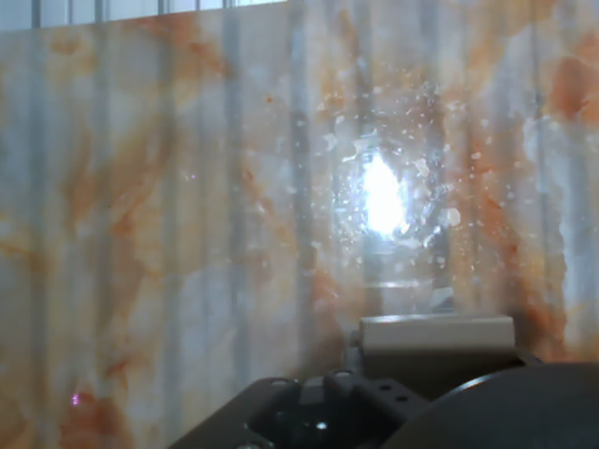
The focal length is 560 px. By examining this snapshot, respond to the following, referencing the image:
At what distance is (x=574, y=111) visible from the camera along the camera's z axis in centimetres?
36.4

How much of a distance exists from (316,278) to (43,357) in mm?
191

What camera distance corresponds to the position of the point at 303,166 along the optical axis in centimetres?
38.1

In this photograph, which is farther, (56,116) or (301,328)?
(56,116)

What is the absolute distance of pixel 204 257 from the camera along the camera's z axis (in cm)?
38.5

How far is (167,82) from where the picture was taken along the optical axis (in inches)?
15.58

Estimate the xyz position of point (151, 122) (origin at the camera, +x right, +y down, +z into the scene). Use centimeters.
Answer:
(-10.1, -7.0, 39.5)

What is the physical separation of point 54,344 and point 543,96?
367mm

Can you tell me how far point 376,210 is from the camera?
0.374 meters

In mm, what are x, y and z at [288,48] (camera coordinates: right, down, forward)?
(-7, -121, 388)

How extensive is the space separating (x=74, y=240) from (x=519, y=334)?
304 mm

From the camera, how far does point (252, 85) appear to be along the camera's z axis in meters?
0.389

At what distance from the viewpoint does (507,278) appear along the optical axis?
0.361 meters

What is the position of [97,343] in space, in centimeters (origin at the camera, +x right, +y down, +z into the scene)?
(-13.4, 8.0, 38.8)

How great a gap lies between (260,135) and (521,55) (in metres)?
0.183

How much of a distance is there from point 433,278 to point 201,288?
0.508 feet

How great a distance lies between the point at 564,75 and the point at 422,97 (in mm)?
95

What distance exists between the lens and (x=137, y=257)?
15.34 inches

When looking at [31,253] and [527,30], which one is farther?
[31,253]

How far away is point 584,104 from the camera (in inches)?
14.31
